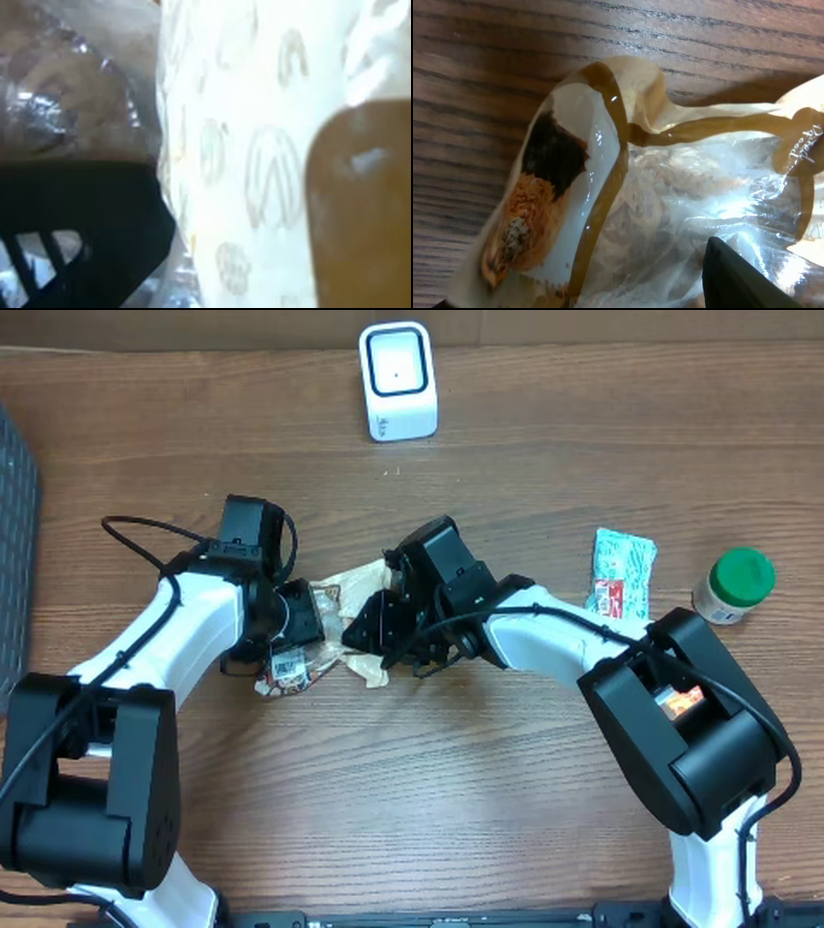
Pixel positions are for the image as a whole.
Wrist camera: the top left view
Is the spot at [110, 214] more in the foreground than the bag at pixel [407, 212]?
No.
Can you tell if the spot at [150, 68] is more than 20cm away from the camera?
No.
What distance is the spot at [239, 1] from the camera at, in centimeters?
Estimated at 6.2cm.
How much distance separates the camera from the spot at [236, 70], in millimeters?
The depth is 63mm.
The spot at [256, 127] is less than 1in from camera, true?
No.
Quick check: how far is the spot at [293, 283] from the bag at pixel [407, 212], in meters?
Somewhere around 0.013m.
